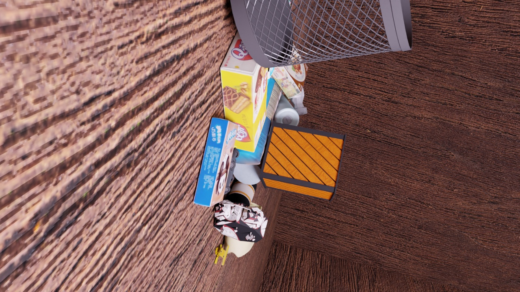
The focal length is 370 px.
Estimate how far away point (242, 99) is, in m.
0.701
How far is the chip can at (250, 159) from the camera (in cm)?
98.7
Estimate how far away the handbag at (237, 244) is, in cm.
100.3
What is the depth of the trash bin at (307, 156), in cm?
90.7
